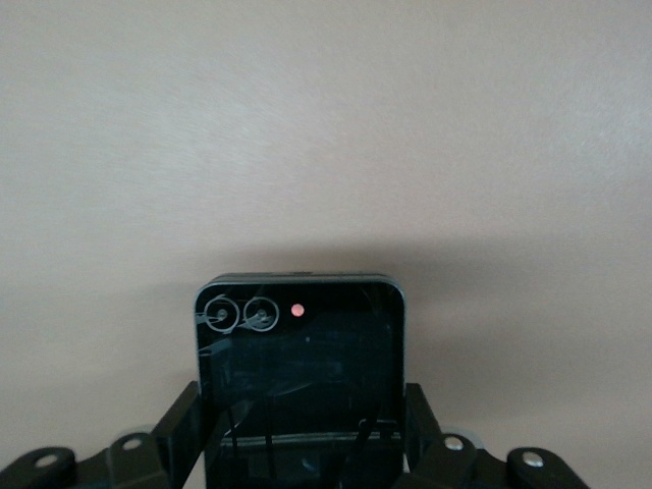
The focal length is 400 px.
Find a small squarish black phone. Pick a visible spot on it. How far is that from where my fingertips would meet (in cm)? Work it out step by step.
Where the fingertips would meet: at (304, 398), depth: about 16.4 cm
Small squarish black phone: at (300, 351), depth: about 13.6 cm
Ahead = object depth - fingertip depth = 13.6 - 16.4 = -2.8 cm
Right of the fingertips: about 0.0 cm
Down from the fingertips: about -2.7 cm
Distance = sqrt(ahead^2 + right^2 + down^2) = sqrt((-2.8)^2 + 0.0^2 + (-2.7)^2) = 3.9 cm
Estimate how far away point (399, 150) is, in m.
0.20
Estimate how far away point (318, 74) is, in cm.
18.8
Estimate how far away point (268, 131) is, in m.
0.19
